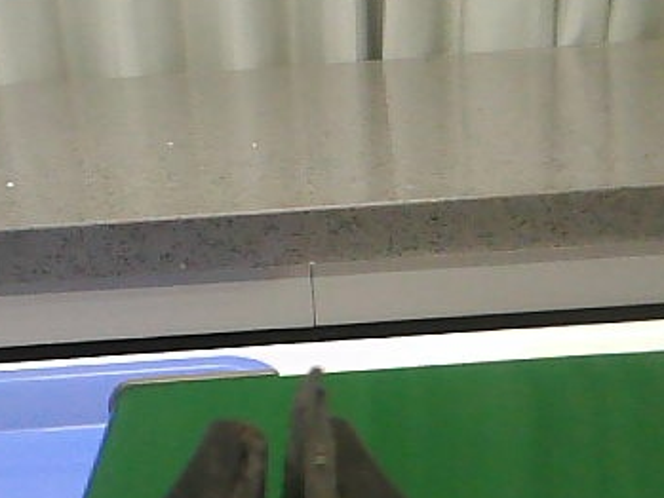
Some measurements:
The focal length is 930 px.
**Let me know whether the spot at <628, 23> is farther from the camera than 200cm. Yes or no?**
no

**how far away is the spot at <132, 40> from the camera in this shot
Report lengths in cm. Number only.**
116.1

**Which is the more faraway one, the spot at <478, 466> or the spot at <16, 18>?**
spot at <16, 18>

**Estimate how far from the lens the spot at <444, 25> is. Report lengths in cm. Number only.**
117.2

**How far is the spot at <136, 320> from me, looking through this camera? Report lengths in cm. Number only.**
63.0

